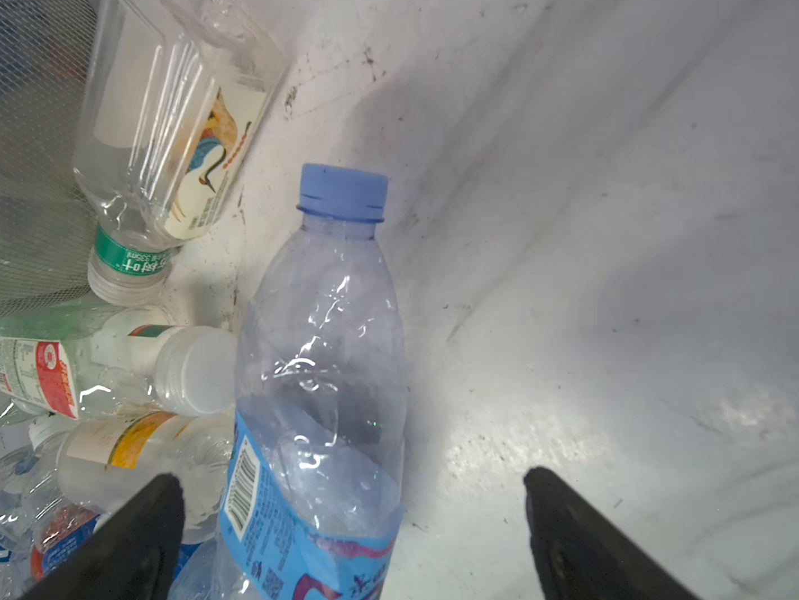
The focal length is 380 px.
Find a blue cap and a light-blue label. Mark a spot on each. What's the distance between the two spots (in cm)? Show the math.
Blue cap: at (341, 194), depth: about 12.1 cm
Light-blue label: at (316, 575), depth: about 13.3 cm
Difference in the image plane: about 12.4 cm
Depth difference = 13.3 - 12.1 = 1.2 cm
Distance = sqrt(difference in the image plane^2 + depth difference^2) = sqrt(12.4^2 + 1.2^2) = 12.5 cm
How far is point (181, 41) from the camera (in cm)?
14.1
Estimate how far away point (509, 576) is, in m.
0.150
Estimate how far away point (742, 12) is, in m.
0.097
